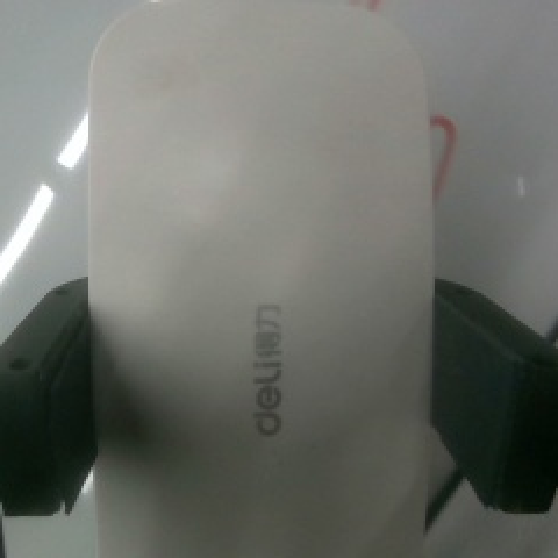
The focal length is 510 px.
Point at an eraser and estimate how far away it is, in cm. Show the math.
Position in the image: (259, 291)
Opposite edges: (89, 279), (431, 279)
Size in pixels = 431 - 89 = 342 px
Actual size ≈ 5.9 cm
Distance from the camera = focal length * actual size / size in pixels = 510 * 5.9 / 342 = 8.8 cm
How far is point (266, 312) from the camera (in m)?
0.086
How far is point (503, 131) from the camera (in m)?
0.119
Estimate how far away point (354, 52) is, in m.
0.084
